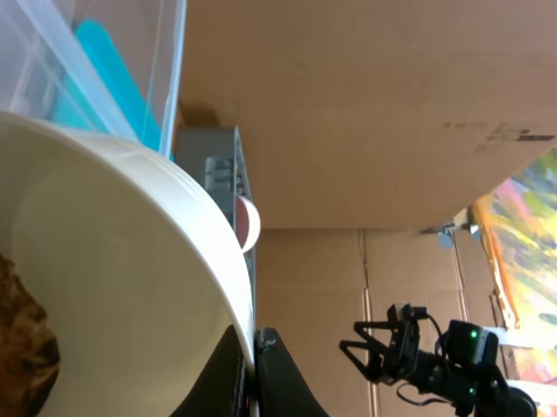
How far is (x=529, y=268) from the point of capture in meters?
1.28

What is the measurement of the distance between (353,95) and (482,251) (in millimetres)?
909

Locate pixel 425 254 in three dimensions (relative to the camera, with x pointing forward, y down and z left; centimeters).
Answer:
(128.0, 15.2, -48.2)

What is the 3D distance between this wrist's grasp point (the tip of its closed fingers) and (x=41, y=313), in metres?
0.11

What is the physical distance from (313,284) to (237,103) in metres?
0.74

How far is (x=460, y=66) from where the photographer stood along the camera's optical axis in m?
0.59

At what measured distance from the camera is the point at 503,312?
4.054 feet

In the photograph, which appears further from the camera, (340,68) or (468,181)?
(468,181)

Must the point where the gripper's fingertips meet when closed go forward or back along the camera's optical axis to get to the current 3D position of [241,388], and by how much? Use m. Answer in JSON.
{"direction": "back", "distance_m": 0.027}

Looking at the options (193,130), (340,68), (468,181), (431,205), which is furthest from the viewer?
(431,205)

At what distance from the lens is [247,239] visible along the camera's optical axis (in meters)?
0.59

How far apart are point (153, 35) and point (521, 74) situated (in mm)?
557

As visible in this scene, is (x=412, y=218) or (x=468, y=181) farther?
(x=412, y=218)

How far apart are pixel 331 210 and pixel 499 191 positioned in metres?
0.67

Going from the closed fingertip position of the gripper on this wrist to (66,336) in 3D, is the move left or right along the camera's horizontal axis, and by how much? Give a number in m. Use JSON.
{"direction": "left", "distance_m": 0.081}

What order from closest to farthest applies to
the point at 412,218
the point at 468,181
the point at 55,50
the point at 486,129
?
the point at 55,50, the point at 486,129, the point at 468,181, the point at 412,218

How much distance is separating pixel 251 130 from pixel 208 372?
0.69 meters

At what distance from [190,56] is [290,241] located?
2.675 ft

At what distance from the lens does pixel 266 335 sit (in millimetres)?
86

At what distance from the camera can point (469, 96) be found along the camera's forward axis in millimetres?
653

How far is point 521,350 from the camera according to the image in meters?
1.21

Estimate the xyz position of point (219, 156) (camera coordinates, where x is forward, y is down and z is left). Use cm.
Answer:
(62.5, -8.6, 9.9)

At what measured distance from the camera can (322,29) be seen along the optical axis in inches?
20.34

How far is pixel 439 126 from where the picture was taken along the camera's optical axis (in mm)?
734

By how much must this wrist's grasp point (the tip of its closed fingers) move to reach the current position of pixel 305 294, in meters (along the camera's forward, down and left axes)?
(1.127, 0.244, -0.093)

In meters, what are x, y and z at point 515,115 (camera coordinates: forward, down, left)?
(0.706, -0.168, -0.425)
